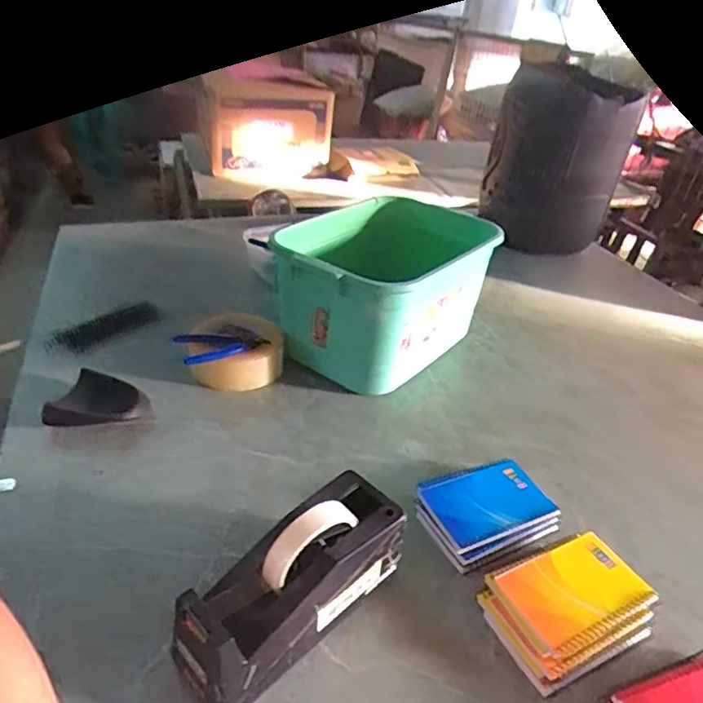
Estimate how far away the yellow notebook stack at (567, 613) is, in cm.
51.3
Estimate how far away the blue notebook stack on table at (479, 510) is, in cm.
59.4
